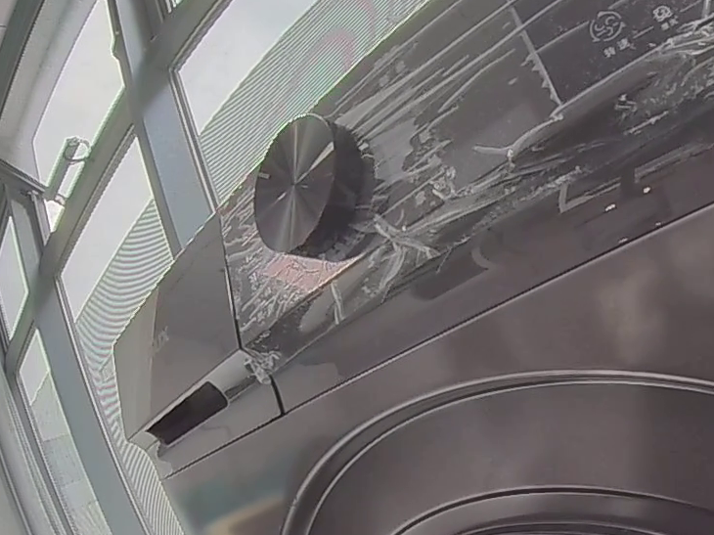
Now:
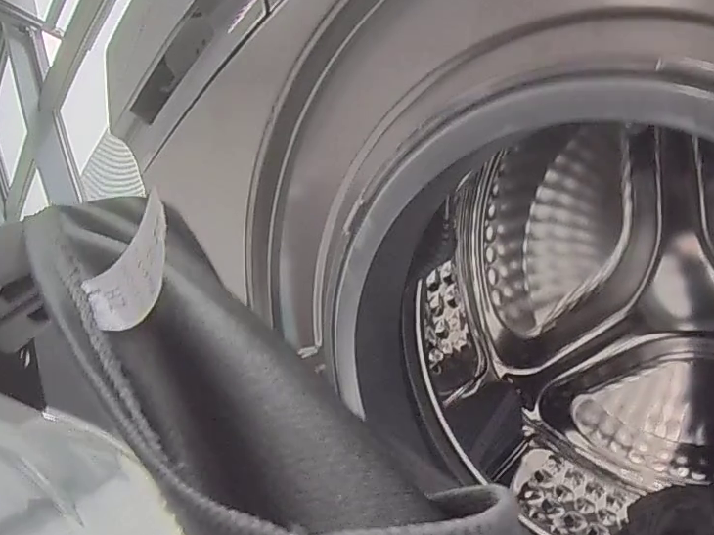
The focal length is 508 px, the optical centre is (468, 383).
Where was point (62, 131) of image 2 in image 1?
[61, 295]
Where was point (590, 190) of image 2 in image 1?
hidden
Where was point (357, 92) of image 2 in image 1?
[376, 501]
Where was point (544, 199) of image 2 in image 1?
hidden
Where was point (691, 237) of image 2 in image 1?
hidden
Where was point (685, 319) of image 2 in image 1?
out of view
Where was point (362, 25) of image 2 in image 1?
[376, 450]
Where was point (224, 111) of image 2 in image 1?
[244, 472]
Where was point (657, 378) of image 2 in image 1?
out of view
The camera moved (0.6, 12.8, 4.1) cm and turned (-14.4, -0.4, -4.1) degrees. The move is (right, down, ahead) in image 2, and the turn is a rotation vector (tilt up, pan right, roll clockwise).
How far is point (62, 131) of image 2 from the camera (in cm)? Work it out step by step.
Same point in image 1: (61, 295)
Lens distortion: too large to triangulate
Depth by eye ≈ 193.6 cm
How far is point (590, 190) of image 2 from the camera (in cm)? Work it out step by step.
Same point in image 1: hidden, so can't triangulate
Depth by eye ≈ 46.4 cm
